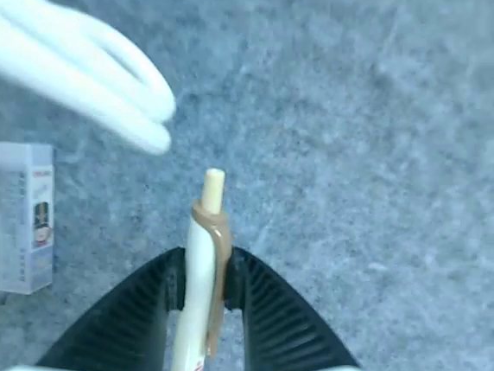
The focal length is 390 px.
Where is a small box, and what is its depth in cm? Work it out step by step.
Pixel: (24, 215)
Edges: (23, 143), (23, 294)
Size in pixels = 294 − 143 = 151 px
Actual size ≈ 6.0 cm
Distance from the camera = focal length × actual size ÷ size in pixels = 390 × 6.0 ÷ 151 = 15.5 cm
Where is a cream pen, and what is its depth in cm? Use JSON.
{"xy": [196, 305], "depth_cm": 12.4}
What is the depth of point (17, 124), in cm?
16.3
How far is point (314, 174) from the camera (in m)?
0.159
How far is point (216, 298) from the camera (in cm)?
12.8
